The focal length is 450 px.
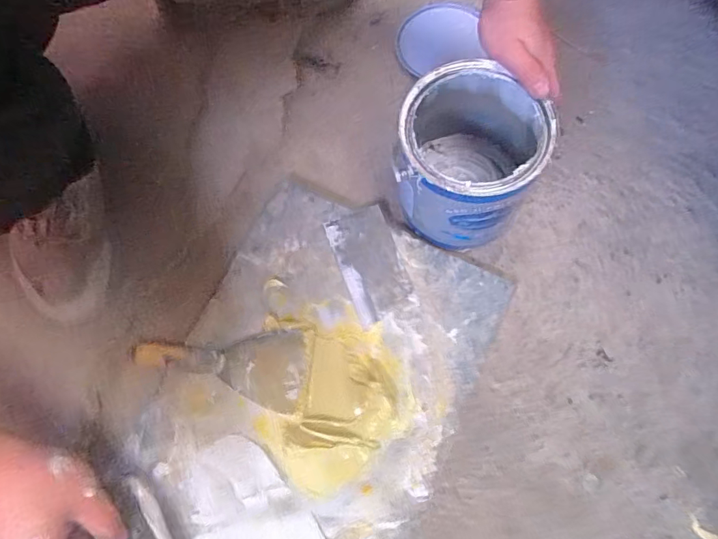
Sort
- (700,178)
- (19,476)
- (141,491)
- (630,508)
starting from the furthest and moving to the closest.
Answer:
(700,178)
(630,508)
(141,491)
(19,476)

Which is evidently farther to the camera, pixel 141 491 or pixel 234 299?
pixel 234 299

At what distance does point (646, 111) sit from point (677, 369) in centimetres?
37.1

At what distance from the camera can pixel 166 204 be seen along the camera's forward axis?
58.4 centimetres

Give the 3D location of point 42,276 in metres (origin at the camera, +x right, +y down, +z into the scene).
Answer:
(-0.346, 0.008, 0.497)

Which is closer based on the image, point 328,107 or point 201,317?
point 201,317

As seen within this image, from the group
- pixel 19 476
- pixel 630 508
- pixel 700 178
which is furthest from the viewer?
pixel 700 178

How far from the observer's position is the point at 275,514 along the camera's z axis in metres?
0.476

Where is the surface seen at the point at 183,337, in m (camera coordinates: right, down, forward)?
(-0.207, 0.080, 0.535)

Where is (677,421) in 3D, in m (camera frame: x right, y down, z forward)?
(0.363, 0.173, 0.507)

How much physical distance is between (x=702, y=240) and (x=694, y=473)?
0.284m

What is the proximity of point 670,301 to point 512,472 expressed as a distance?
29.7cm

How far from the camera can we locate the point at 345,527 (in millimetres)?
470

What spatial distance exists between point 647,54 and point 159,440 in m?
0.805

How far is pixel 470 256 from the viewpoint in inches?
22.24

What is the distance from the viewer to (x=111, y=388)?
1.717 feet

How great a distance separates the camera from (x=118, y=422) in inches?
20.21

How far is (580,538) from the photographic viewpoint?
47.6cm

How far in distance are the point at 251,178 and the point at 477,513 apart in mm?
481

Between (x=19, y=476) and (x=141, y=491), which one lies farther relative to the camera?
(x=141, y=491)

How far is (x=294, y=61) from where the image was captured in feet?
2.154

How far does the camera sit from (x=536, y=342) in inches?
21.27

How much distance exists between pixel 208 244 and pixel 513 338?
1.295 feet
